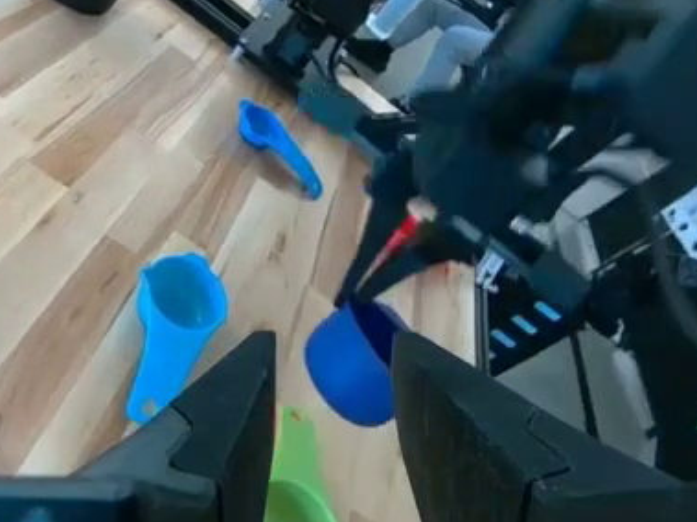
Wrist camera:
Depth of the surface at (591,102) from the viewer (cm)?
Close to 26.6 centimeters.
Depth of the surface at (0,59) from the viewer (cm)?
Close to 48.9 centimeters.
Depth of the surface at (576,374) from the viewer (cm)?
Close to 263.9 centimeters.
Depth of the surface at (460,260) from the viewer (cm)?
Close to 32.7 centimeters.
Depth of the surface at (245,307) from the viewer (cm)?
Close to 51.0 centimeters.
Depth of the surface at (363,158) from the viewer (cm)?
Close to 80.3 centimeters.
